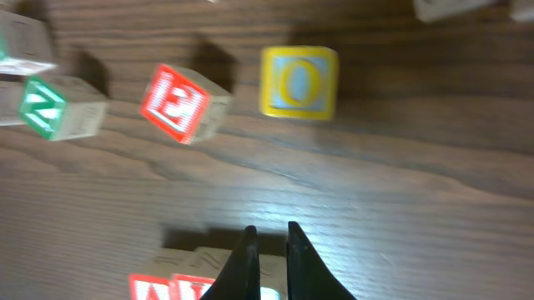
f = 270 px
[request] How should the block at pixel (299,67) be displaced, using the camera's left/right, up/down and forward/back directions, so that it sits where the cube at pixel (62,111) is?
[reply] Left 12.9 cm, down 1.3 cm, forward 3.7 cm.
[request] Is the block at pixel (299,67) wider than 2 cm across? (yes/no)
[reply] Yes.
